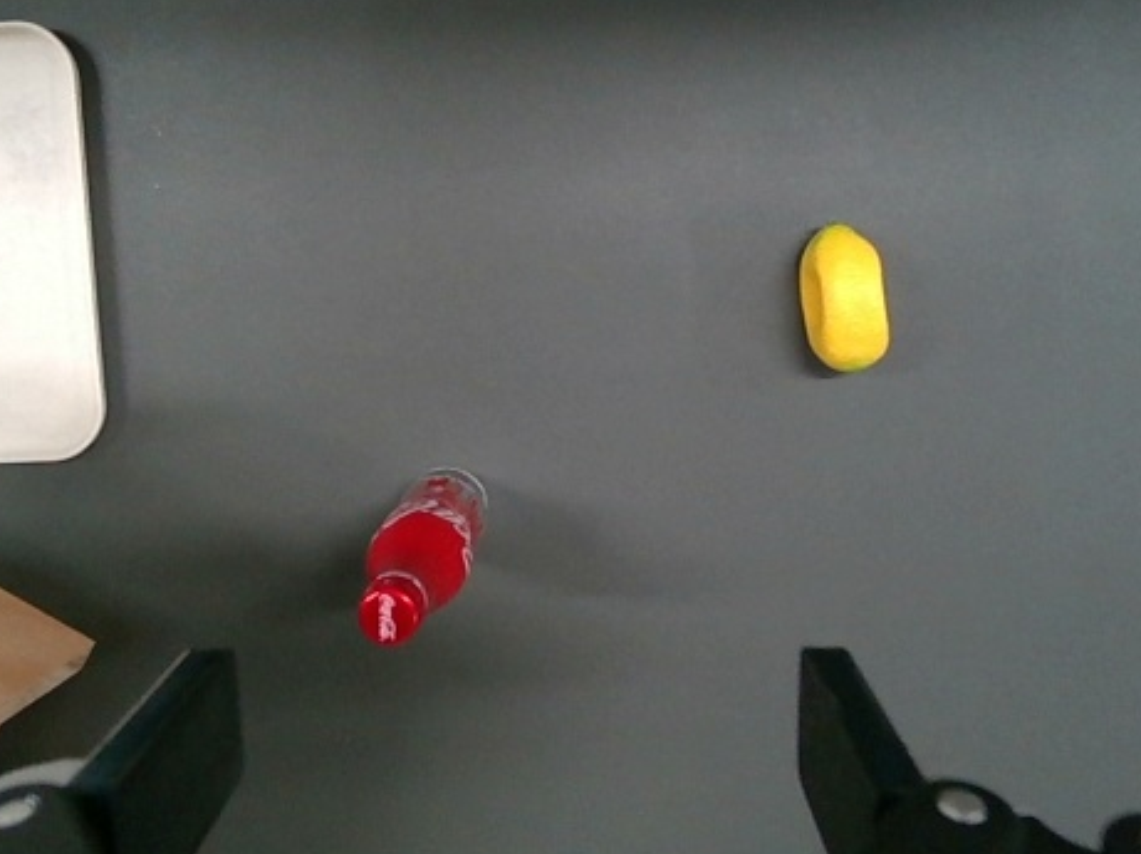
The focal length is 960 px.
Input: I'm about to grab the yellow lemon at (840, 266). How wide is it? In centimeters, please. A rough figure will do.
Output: 5 cm
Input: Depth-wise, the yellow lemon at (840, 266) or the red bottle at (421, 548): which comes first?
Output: the red bottle
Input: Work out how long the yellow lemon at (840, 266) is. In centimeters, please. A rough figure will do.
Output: 8 cm
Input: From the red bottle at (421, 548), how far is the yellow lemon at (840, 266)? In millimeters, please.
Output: 279 mm
